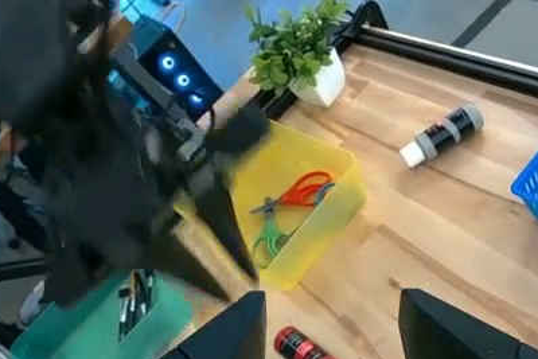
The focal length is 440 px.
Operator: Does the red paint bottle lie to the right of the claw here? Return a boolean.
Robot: false
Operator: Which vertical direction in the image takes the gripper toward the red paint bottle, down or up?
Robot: down
